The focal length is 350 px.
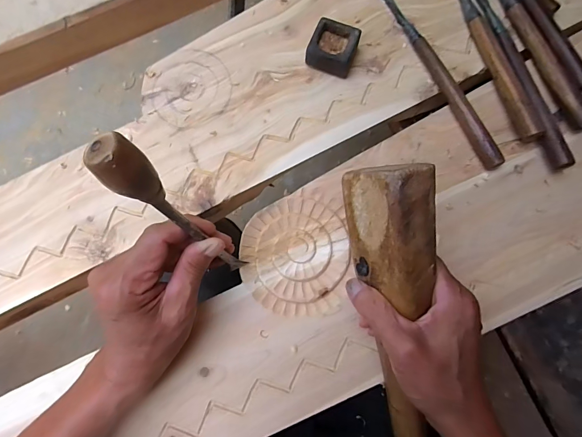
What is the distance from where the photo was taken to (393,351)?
0.259m

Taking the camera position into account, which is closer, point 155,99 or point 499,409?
point 155,99

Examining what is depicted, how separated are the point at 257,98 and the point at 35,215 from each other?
0.269 meters

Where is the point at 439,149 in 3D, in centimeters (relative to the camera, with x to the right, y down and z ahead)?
(15.5, -7.2, 37.2)

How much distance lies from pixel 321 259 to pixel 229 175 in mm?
128

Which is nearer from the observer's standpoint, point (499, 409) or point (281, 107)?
point (281, 107)

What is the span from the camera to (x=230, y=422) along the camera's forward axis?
0.323m

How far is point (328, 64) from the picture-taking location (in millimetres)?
375

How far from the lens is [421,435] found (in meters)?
0.306

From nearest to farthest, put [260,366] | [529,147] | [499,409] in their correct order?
[260,366] → [529,147] → [499,409]

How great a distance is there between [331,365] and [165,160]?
0.265 m

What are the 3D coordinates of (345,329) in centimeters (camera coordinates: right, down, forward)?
(5.1, 10.5, 33.8)

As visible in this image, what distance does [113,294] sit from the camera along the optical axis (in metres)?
0.241

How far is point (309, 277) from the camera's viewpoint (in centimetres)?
34.5

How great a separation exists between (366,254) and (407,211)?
0.174 feet

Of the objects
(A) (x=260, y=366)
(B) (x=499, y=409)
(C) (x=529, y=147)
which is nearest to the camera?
(A) (x=260, y=366)

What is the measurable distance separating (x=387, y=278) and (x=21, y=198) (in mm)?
382

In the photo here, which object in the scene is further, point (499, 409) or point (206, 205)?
point (499, 409)

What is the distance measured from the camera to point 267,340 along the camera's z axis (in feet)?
1.101

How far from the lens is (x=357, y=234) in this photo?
0.288m

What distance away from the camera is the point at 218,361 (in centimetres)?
33.2

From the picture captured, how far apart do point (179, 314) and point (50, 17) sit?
37.9 cm

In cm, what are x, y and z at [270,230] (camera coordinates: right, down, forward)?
(-2.1, 1.2, 35.7)
